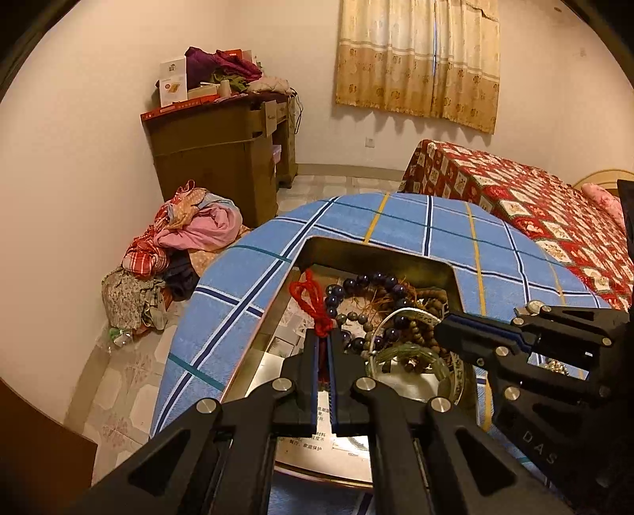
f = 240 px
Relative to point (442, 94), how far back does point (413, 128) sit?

35 centimeters

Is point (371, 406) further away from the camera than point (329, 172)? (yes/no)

no

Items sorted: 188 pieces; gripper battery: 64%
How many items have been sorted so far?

188 pieces

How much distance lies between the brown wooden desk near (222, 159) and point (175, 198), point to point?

28 centimeters

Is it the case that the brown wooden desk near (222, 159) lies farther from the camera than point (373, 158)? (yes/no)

no

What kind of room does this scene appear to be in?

A bedroom

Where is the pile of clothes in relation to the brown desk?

The pile of clothes is next to the desk, in front of it on the near side.

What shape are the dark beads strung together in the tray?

Round

